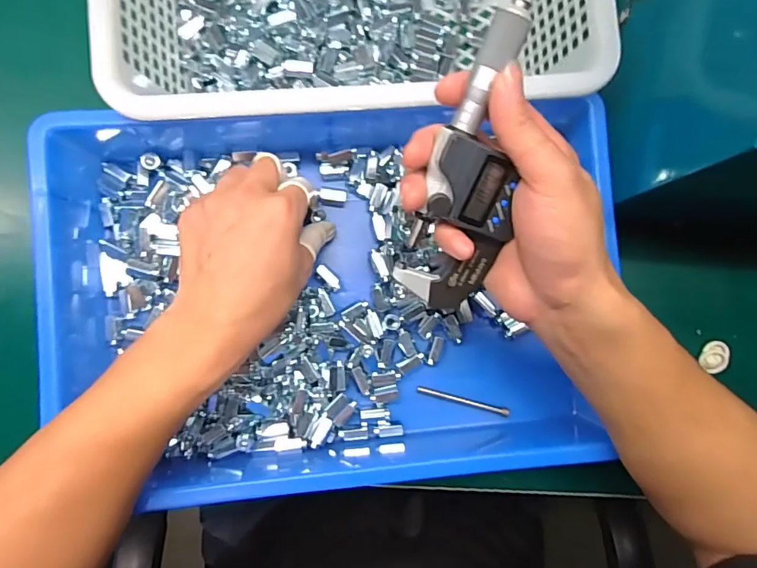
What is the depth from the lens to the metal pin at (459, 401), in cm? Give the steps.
Edge pixels: (417, 388), (510, 413)
True size across the view ~ 7.2 cm
Size in the image = sqrt((510 - 417)**2 + (413 - 388)**2) = 96 px
Focal length ~ 470 px
Distance from the camera = focal length * true size / size in the image = 470 * 7.2 / 96 = 35.2 cm
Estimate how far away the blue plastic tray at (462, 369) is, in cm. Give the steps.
Edge pixels: (33, 266), (619, 266)
True size across the view ~ 40.6 cm
Size in the image = 619 - 33 = 586 px
Distance from the camera = focal length * true size / size in the image = 470 * 40.6 / 586 = 32.6 cm
